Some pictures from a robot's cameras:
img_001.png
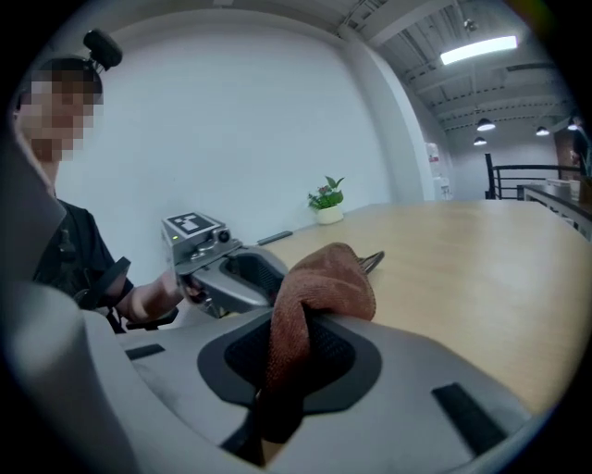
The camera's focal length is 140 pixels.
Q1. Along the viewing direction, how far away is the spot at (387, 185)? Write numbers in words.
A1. one hundred nine centimetres

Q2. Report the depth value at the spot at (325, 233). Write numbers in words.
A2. fifty-one centimetres

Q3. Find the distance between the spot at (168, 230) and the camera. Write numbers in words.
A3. fourteen centimetres

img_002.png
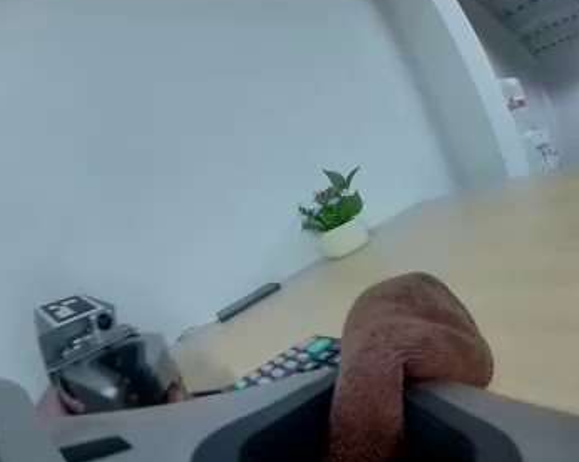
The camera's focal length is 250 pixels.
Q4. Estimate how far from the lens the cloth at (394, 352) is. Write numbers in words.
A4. eight centimetres

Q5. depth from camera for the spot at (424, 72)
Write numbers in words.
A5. one hundred thirteen centimetres

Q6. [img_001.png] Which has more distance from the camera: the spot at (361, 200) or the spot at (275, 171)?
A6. the spot at (361, 200)

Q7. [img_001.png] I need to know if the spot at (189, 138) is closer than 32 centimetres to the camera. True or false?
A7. false

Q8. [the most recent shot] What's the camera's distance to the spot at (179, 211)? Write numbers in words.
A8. sixty-four centimetres

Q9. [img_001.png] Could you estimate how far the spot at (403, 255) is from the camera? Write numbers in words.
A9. twenty-two centimetres

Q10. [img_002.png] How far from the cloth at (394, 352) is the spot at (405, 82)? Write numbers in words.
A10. one hundred forty centimetres

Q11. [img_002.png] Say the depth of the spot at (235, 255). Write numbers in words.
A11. sixty-eight centimetres

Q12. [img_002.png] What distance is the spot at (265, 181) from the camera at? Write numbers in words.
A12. seventy-four centimetres

